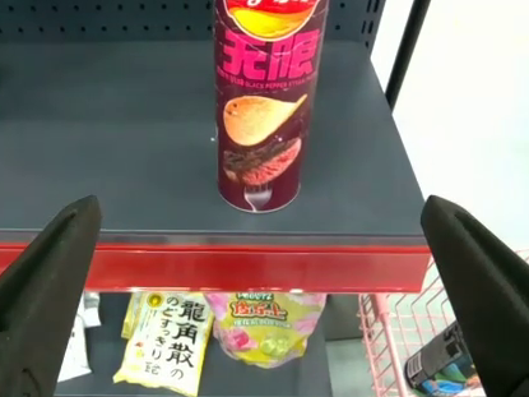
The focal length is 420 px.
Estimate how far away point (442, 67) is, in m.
2.18
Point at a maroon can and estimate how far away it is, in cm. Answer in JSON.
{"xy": [269, 26], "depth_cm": 20.3}
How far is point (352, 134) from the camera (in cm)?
37.3
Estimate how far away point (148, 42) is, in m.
0.50
